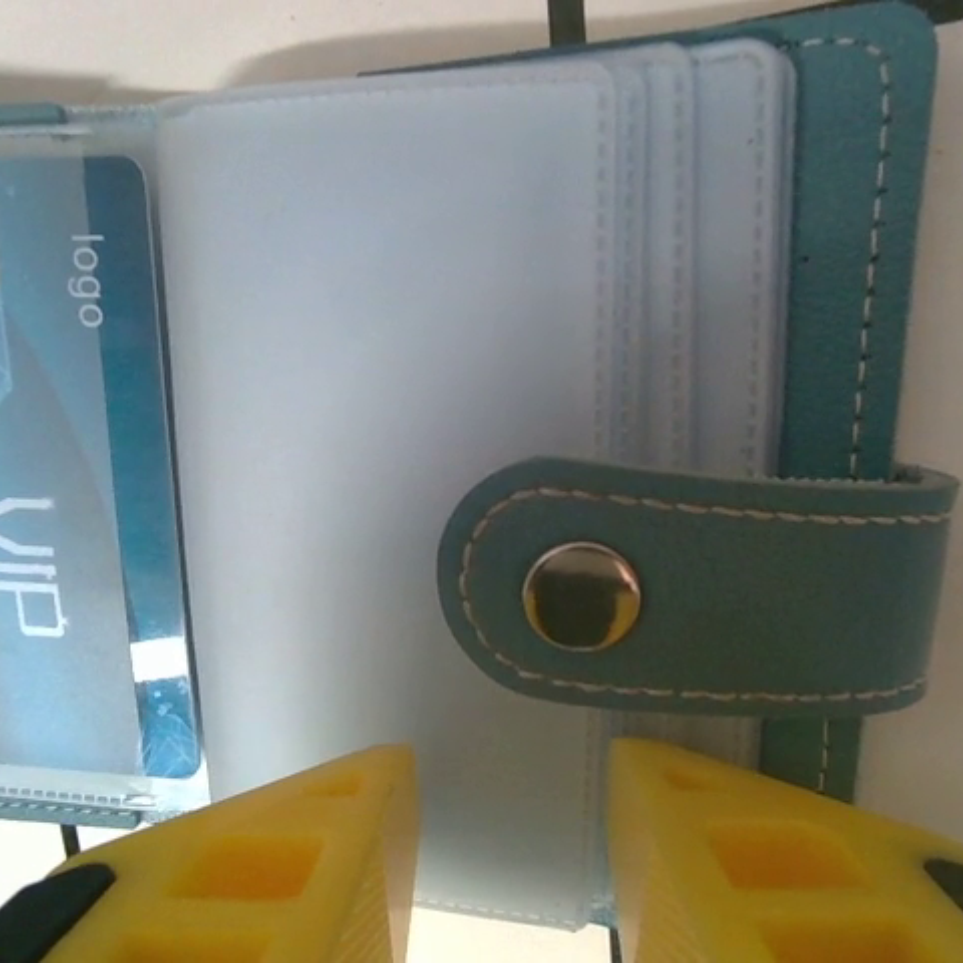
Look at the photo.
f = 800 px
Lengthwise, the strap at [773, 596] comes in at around 45 millimeters.
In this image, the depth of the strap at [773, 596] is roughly 69 millimeters.
